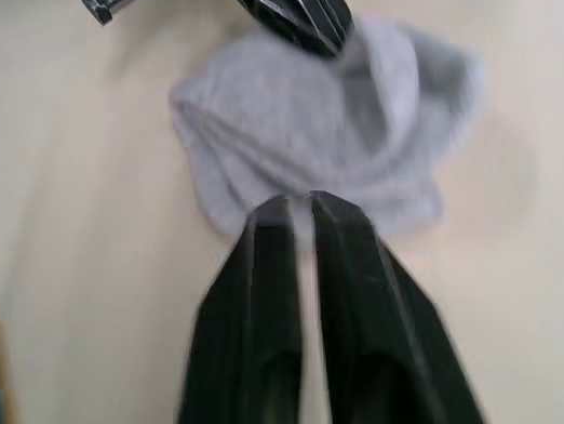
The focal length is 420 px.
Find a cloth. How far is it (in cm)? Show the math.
Position in the image: (278, 120)
Edges: (178, 130), (469, 124)
Size in the image = √((469 - 178)² + (130 - 124)²) = 291 px
Real size ≈ 10.9 cm
Depth = focal length × real size / size in the image = 420 × 10.9 / 291 = 15.7 cm
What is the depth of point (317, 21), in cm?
14.9
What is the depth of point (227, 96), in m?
0.156
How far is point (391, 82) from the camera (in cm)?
12.6
